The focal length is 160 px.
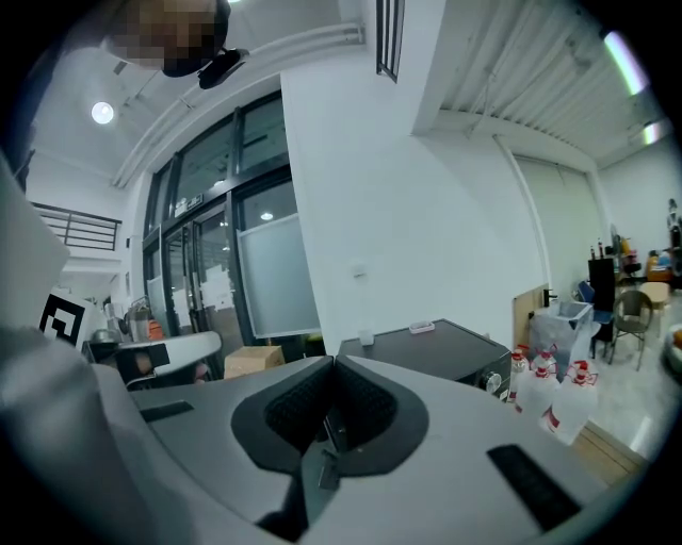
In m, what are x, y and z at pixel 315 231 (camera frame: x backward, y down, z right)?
(-1.204, -0.342, -0.158)

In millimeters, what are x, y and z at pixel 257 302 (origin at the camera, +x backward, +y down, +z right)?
(-1603, 286, -842)

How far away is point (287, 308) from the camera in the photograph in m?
1.557

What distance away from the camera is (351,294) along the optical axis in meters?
1.172

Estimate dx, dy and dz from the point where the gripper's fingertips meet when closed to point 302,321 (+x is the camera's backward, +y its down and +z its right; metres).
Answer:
(-1.429, 0.401, -0.332)

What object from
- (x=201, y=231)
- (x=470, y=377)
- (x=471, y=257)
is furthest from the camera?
(x=201, y=231)

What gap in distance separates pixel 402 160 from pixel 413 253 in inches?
31.50

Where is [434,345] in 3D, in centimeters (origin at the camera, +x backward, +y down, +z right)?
(-53.9, 26.9, 37.8)

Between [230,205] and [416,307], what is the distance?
6.868 ft

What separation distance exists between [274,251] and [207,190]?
1309mm

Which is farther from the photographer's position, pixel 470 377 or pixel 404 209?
pixel 404 209

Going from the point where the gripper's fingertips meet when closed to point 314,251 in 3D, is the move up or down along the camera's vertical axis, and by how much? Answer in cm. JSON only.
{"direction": "up", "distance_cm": 23.7}

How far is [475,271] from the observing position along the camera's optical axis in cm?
103.2

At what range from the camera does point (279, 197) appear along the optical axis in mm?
1604

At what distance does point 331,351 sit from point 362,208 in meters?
1.125

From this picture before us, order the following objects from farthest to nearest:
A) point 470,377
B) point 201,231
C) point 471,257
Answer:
point 201,231 > point 471,257 > point 470,377

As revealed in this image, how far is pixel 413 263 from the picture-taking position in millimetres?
1107

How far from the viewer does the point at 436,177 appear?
107.5cm

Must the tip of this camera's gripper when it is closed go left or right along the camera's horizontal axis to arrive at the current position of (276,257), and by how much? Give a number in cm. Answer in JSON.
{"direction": "left", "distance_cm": 60.4}

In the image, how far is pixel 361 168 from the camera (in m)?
1.154

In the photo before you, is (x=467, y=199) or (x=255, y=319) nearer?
(x=467, y=199)

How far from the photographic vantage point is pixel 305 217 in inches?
47.60

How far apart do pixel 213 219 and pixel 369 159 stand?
1881 millimetres

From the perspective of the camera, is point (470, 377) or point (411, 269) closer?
point (470, 377)

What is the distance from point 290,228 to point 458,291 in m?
1.608

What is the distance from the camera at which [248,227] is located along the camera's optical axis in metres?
1.646

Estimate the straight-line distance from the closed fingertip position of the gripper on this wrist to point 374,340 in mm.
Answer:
738
